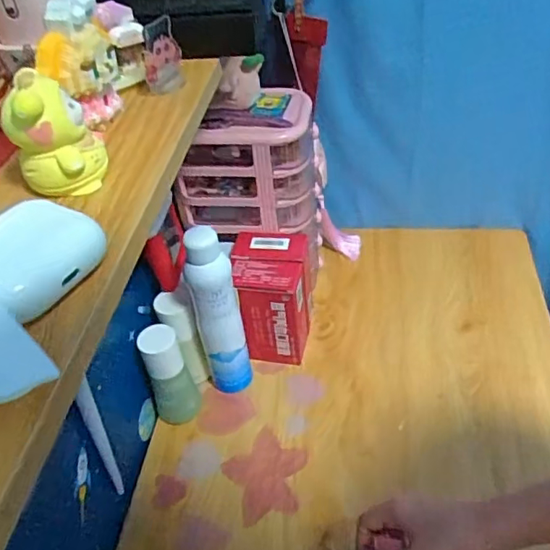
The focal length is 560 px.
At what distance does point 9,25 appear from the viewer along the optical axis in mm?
341

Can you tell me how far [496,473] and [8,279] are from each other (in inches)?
23.74

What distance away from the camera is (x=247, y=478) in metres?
0.649

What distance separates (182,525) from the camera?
0.616 meters

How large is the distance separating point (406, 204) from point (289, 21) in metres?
0.446

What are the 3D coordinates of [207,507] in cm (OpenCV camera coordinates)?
(-7.7, 26.4, 62.6)

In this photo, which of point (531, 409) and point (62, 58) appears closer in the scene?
point (62, 58)

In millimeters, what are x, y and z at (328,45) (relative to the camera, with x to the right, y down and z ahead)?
(73, -310, 756)

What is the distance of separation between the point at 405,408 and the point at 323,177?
1.153ft

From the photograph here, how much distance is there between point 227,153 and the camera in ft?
2.307

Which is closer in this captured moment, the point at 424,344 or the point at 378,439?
the point at 378,439

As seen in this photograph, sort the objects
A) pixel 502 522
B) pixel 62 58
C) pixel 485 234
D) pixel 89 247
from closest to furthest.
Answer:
pixel 89 247 → pixel 62 58 → pixel 502 522 → pixel 485 234

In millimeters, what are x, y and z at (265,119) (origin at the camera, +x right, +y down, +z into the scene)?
(-13, -200, 714)

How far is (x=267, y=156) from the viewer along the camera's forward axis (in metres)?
0.693

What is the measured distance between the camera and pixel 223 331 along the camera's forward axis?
2.178 feet

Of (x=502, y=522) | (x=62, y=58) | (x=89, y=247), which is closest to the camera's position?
(x=89, y=247)

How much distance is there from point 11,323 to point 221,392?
589mm

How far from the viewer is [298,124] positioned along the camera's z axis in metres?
0.691

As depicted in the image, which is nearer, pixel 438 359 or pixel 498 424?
pixel 498 424

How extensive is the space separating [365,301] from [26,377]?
0.727 meters

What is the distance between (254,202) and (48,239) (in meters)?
0.548

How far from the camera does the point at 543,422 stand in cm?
67.2

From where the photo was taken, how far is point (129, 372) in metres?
0.697
